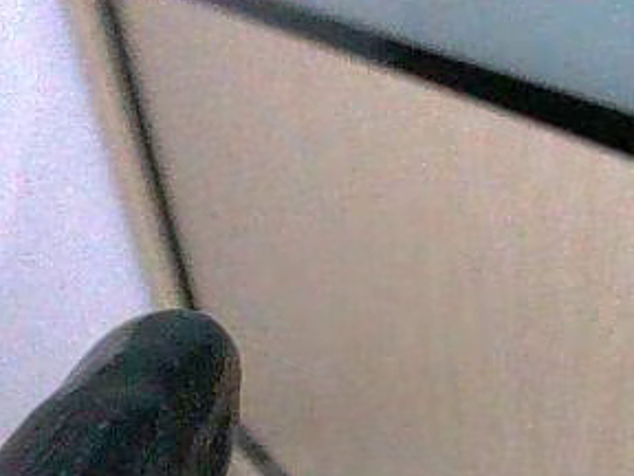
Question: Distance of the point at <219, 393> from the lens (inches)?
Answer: 3.7

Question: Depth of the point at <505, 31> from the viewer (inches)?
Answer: 16.1

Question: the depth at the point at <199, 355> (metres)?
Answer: 0.089

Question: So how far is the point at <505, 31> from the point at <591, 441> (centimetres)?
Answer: 21.5

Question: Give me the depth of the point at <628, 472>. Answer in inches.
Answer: 17.2

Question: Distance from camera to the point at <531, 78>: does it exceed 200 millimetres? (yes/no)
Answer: Yes.

